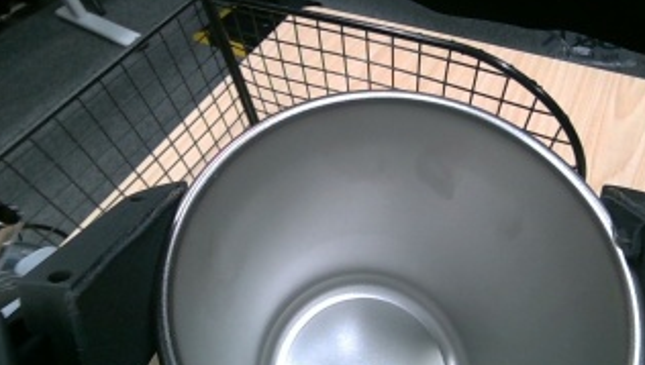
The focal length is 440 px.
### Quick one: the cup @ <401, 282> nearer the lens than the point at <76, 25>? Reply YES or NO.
YES.

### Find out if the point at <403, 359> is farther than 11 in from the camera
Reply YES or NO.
NO.

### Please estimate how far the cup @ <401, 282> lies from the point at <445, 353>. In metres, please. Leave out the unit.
0.021

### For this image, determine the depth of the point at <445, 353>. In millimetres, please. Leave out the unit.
110

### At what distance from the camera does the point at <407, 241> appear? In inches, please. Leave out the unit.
4.5

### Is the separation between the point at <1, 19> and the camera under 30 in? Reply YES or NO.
NO.

